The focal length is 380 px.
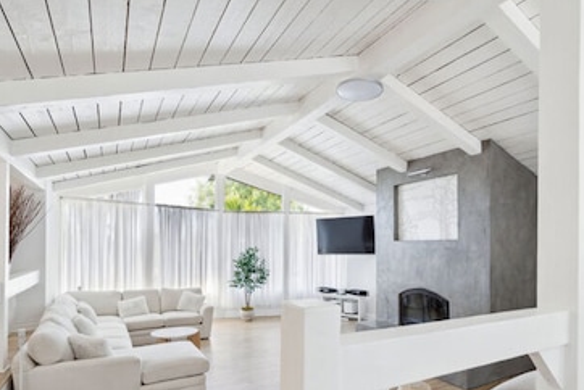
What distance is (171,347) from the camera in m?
3.92

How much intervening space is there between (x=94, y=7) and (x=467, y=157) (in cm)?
353

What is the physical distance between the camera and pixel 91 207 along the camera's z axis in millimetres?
6743

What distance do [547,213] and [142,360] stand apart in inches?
134

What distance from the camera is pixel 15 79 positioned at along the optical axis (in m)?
2.49

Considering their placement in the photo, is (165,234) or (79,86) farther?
(165,234)

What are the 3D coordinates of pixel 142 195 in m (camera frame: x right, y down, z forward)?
(-2.55, 0.11, 7.19)

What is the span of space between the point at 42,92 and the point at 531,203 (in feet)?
14.7

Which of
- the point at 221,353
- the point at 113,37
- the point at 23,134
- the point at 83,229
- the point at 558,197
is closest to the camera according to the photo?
the point at 558,197

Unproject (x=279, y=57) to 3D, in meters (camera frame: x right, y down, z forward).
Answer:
(-0.05, -0.89, 2.78)

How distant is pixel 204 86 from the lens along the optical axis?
2665 mm

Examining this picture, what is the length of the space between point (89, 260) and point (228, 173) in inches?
109

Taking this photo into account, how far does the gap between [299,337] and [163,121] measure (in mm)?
3481

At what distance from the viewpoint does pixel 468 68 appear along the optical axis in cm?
300

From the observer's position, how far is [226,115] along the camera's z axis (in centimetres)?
392

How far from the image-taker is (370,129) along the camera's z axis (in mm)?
4589

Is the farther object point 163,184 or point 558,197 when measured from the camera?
point 163,184

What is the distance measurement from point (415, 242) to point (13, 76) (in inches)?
160

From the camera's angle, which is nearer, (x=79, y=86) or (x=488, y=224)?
(x=79, y=86)

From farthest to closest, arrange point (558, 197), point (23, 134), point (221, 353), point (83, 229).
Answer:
point (83, 229)
point (221, 353)
point (23, 134)
point (558, 197)

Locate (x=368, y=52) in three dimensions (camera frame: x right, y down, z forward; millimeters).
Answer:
(581, -991, 2894)

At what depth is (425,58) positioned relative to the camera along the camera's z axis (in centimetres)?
308

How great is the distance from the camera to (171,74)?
8.66 ft
